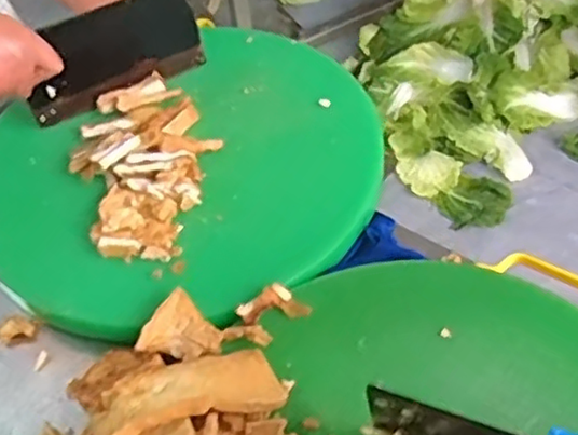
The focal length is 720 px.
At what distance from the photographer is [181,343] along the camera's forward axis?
23.30 inches

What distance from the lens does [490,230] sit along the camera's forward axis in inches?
67.75

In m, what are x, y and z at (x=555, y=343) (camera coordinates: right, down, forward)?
(0.217, 0.102, 0.558)

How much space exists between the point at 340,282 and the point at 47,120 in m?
0.365

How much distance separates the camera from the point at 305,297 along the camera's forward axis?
61.8 centimetres

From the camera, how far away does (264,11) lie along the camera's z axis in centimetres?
200.9

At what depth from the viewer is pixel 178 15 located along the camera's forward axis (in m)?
0.795

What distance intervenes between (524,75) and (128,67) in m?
1.450

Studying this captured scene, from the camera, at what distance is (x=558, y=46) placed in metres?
2.019

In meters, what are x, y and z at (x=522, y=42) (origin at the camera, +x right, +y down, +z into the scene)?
(0.645, -0.482, 1.955)

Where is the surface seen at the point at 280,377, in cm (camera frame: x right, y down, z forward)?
(-0.6, 12.8, 57.1)

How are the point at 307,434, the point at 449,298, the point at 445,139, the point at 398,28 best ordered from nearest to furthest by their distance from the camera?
the point at 307,434 → the point at 449,298 → the point at 445,139 → the point at 398,28

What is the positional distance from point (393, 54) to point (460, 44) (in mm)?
199

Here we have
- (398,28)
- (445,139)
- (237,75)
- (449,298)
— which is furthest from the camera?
(398,28)

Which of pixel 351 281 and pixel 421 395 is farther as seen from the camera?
pixel 351 281

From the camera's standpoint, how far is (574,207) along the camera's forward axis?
5.783ft

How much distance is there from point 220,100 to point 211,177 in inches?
4.60

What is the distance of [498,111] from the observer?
1978 millimetres

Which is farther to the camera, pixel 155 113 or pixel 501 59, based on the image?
pixel 501 59

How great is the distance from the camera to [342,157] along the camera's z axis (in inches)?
28.58

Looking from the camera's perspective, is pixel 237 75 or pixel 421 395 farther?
pixel 237 75

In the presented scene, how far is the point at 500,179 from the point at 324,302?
130.0 cm

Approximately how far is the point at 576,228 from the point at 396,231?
3.967ft
